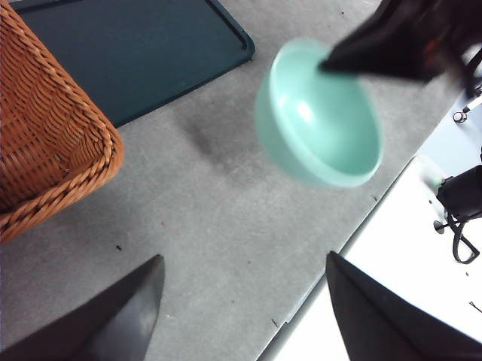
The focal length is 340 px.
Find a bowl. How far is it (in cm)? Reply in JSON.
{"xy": [317, 123], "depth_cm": 33.4}
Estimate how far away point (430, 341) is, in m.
0.070
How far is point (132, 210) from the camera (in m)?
0.313
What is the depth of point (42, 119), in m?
0.288
